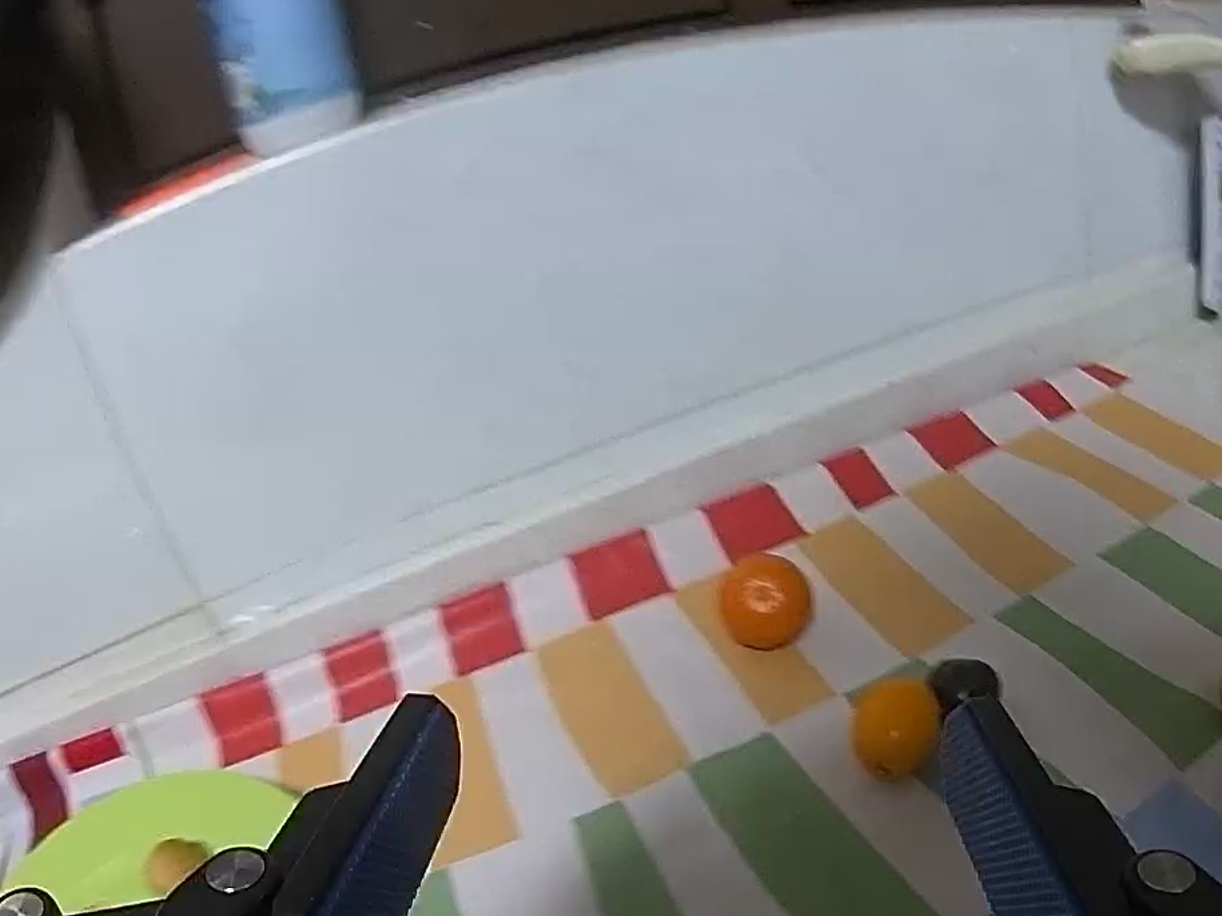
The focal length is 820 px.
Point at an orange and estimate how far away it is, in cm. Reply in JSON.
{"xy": [764, 598], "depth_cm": 34.0}
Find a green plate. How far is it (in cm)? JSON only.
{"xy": [90, 863], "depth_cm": 26.9}
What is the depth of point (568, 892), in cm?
25.9
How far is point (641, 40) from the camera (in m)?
0.40
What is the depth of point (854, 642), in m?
0.34
